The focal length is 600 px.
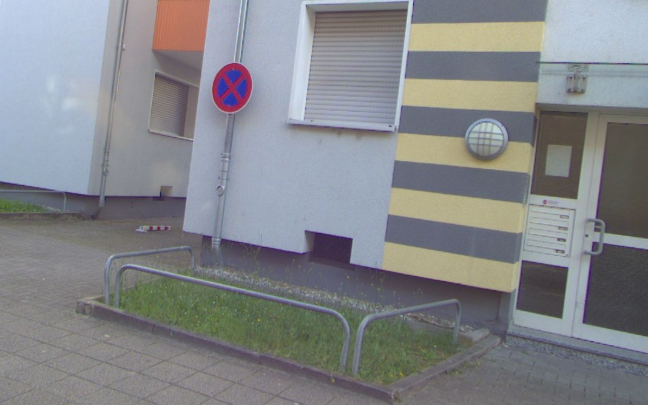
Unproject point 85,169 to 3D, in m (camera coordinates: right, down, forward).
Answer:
(-4.72, -0.63, 11.32)

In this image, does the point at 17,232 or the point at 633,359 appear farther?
the point at 17,232

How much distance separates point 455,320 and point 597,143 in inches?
84.1

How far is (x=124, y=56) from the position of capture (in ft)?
38.8

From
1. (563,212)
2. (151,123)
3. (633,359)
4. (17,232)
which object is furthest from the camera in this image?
(151,123)

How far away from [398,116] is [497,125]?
3.22 ft

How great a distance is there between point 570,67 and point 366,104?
6.72 ft

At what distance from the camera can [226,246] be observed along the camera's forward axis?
7367 millimetres

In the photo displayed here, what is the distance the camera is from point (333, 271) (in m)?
6.87

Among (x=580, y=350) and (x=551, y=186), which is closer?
(x=580, y=350)

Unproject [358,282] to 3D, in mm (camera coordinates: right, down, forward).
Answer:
(361, 847, 6761)

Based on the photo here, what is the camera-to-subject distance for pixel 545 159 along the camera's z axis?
637 centimetres

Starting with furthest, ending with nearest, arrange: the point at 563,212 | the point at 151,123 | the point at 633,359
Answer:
the point at 151,123
the point at 563,212
the point at 633,359

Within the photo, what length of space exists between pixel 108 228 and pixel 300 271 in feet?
18.7

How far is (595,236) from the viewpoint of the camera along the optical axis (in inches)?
245

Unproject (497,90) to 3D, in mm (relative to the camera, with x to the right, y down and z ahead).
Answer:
(1656, -1055, 6117)

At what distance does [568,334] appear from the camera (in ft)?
20.7

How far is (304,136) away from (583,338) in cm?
340

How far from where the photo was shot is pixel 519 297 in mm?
6448

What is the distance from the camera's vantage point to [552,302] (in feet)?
20.9

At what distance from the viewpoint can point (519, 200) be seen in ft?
19.8

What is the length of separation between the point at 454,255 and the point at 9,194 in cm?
784

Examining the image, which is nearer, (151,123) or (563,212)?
(563,212)
